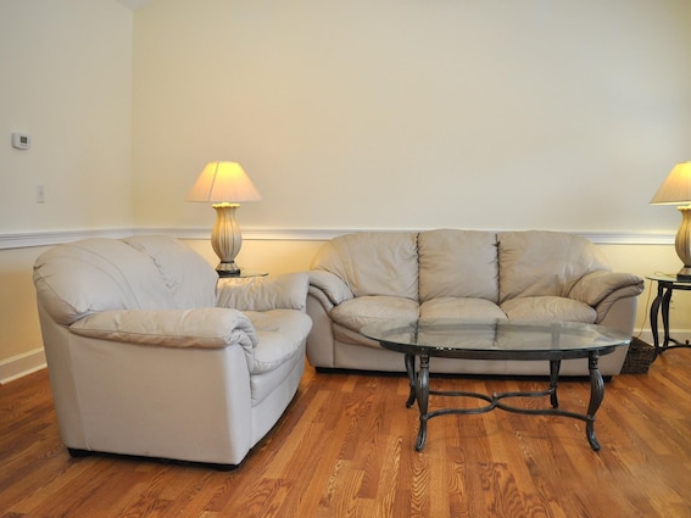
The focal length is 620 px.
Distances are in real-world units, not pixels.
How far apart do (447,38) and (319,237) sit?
66.8 inches

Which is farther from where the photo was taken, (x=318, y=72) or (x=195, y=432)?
(x=318, y=72)

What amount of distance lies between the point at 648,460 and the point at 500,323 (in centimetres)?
89

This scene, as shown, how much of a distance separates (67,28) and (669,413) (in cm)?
414

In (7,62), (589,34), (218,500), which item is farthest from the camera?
(589,34)

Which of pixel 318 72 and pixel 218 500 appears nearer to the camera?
pixel 218 500

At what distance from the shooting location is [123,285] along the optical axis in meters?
2.59

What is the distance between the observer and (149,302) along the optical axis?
8.98 feet

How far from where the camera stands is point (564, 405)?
10.3 feet

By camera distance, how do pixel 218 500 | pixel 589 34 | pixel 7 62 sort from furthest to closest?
pixel 589 34, pixel 7 62, pixel 218 500

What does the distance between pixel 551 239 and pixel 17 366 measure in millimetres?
3379

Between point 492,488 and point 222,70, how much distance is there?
3622 millimetres

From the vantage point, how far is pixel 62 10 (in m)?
3.90

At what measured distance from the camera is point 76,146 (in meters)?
4.06

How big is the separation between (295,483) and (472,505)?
63cm

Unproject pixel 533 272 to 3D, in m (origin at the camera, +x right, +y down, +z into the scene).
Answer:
(1.21, 0.09, 3.95)

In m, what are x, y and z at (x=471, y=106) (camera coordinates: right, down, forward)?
(0.90, -1.09, 4.39)

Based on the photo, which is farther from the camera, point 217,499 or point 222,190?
point 222,190

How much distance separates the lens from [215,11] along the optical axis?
4626 mm

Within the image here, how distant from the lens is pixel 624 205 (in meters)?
4.31

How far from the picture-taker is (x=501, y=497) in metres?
2.11

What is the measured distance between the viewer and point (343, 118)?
14.8 ft

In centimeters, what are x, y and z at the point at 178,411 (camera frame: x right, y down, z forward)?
(-63, 57, 231)
